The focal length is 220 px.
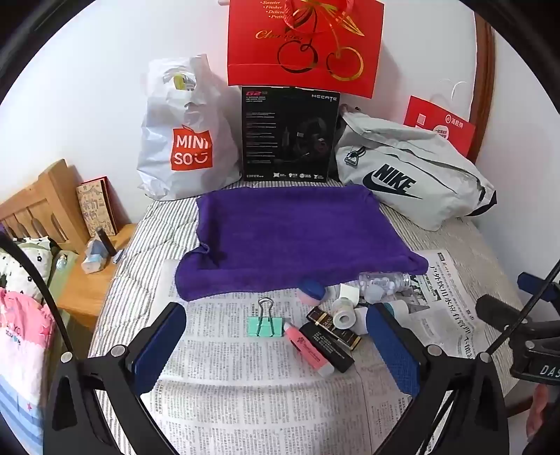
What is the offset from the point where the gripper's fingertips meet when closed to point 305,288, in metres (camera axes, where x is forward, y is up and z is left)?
(0.134, -0.022, -0.037)

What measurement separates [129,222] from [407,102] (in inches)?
39.88

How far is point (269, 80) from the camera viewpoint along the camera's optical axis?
0.34m

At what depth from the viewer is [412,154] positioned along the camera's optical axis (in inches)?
14.92

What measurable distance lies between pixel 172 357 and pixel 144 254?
0.673 ft

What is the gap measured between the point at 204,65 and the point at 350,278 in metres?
0.45

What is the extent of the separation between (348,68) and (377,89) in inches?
6.66

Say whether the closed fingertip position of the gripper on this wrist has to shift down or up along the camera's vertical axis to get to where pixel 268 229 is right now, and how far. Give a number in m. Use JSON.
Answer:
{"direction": "up", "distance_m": 0.060}

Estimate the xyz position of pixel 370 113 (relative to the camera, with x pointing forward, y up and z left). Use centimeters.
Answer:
(46.2, 35.1, -25.4)

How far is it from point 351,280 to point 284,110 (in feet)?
1.17

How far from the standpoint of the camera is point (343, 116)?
0.41m

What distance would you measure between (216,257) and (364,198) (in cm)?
31.6

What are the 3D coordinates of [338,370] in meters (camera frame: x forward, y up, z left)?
(0.213, -0.149, -0.073)

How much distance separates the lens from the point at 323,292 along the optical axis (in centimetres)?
26.3

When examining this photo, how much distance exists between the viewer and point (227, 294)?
0.29 metres

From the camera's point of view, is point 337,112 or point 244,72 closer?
point 244,72

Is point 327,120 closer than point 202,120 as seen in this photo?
No

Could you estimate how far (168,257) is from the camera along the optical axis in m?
0.34

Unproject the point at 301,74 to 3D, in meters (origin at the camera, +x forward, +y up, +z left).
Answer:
(0.327, 0.334, -0.050)

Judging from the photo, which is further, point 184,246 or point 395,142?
point 395,142

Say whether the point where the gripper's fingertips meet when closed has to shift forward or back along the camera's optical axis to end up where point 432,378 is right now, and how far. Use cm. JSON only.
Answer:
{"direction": "back", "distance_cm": 8.3}

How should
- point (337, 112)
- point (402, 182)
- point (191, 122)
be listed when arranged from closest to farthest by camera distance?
1. point (191, 122)
2. point (402, 182)
3. point (337, 112)

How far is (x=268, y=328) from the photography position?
24.8 cm

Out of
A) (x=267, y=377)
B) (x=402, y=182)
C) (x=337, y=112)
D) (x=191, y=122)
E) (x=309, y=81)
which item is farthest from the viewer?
(x=337, y=112)

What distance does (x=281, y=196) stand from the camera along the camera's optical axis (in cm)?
42.9

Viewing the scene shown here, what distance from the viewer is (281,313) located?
0.28 m

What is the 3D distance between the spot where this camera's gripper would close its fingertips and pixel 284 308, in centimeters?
15.8
